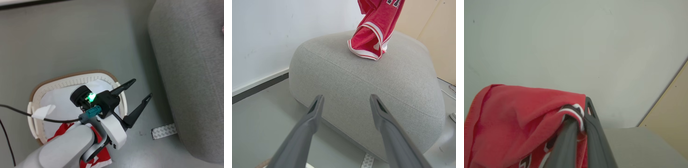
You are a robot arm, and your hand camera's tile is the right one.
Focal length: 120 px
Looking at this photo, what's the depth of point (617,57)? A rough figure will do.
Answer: Around 47 centimeters
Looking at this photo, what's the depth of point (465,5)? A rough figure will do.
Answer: Around 29 centimeters
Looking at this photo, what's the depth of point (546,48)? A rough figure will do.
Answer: Around 38 centimeters
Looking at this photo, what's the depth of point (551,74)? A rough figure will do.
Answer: Around 43 centimeters
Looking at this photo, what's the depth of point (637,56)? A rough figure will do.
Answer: Around 50 centimeters
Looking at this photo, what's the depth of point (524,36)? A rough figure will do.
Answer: Around 35 centimeters
